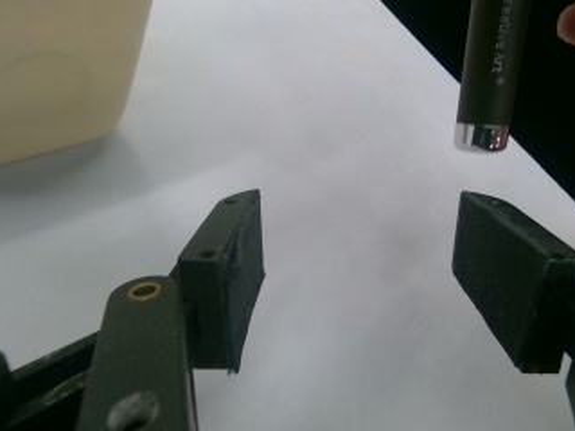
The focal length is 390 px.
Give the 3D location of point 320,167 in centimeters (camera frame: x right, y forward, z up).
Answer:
(2.1, 23.6, 2.9)

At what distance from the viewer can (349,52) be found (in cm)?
32.7

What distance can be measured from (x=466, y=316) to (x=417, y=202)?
0.267 feet

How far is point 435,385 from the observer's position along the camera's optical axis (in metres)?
0.19

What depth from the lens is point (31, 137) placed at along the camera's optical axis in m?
0.14

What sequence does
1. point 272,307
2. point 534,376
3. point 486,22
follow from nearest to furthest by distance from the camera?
point 486,22, point 272,307, point 534,376

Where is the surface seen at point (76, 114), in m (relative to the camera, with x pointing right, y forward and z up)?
(-0.076, 0.147, 0.037)

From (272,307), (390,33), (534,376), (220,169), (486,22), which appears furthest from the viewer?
(390,33)

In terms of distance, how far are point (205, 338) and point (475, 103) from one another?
4.73 inches

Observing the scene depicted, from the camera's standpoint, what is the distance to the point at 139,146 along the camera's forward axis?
186mm

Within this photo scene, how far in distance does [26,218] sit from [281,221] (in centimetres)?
10.5

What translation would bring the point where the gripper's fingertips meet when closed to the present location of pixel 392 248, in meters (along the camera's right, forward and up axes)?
(0.043, 0.116, -0.018)

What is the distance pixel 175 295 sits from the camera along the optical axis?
0.07m

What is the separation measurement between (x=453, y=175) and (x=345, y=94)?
106 mm

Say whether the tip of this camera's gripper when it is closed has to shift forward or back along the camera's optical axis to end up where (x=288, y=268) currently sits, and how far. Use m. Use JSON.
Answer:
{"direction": "forward", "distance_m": 0.076}

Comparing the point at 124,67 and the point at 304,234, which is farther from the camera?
the point at 304,234

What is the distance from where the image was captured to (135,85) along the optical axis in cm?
20.6

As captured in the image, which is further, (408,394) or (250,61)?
(250,61)

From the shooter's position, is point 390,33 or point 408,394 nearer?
point 408,394

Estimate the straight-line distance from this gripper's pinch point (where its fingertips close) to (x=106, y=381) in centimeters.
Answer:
7.4

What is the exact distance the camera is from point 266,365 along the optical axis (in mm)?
157

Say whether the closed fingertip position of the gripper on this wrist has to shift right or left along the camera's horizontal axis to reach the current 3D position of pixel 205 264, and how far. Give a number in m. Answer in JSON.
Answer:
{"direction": "left", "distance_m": 0.034}

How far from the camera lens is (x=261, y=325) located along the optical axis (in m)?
0.17

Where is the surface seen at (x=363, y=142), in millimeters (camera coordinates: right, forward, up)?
(54, 269, 51)

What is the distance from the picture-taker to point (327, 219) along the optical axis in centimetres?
21.5

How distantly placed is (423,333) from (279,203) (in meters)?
0.10

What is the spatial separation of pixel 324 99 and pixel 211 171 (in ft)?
0.39
